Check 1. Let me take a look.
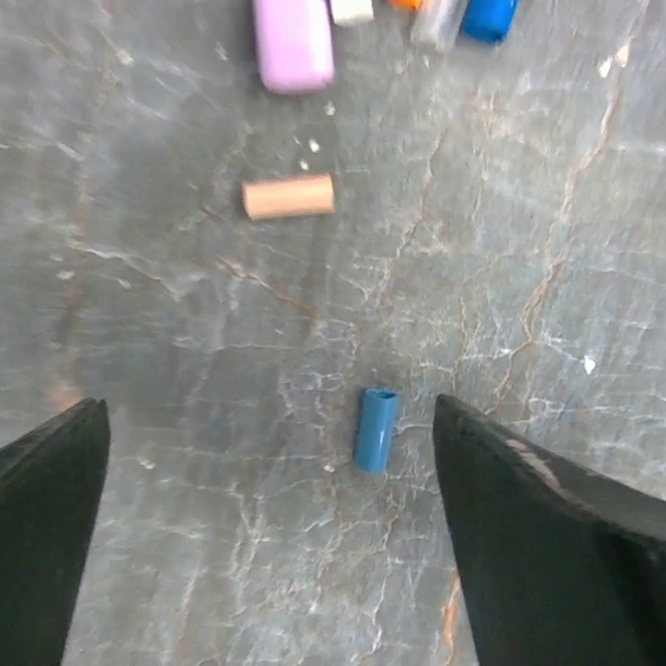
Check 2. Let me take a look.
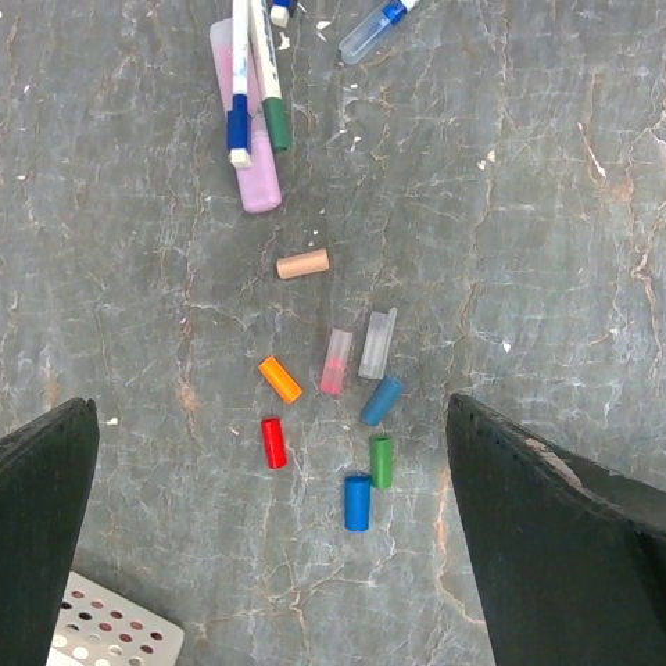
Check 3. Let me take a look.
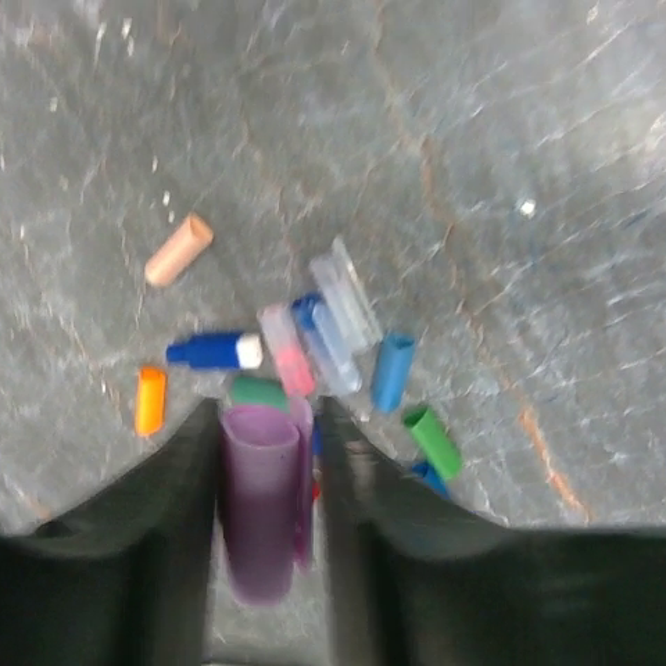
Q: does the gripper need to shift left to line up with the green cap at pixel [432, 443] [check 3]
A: no
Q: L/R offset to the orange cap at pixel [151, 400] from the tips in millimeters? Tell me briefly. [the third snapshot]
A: My estimate is 55 mm to the left.
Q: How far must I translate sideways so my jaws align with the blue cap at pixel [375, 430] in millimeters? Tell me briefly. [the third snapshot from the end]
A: About 39 mm to the right, I think.
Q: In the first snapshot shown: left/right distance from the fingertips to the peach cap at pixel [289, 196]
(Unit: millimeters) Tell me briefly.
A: 7 mm to the right or so.
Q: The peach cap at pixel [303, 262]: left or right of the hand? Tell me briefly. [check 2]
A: From what I can see, right.
